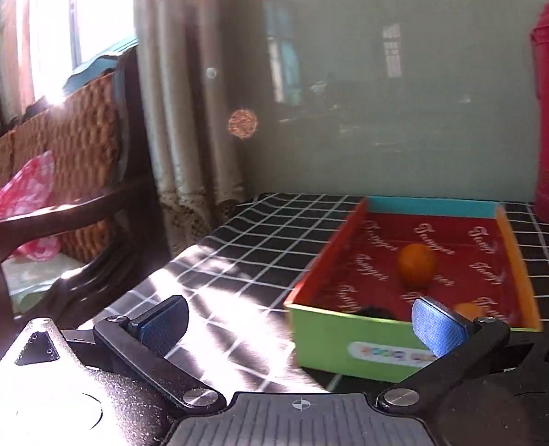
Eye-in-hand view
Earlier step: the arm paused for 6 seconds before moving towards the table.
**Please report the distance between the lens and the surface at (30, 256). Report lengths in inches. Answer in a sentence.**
That's 30.5 in.

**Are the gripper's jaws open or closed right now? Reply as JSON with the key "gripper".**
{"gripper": "open"}

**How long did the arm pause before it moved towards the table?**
6 seconds

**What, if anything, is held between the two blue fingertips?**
Nothing

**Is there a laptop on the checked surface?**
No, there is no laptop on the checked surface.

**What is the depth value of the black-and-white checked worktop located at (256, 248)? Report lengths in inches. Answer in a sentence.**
It's about 17.8 in away.

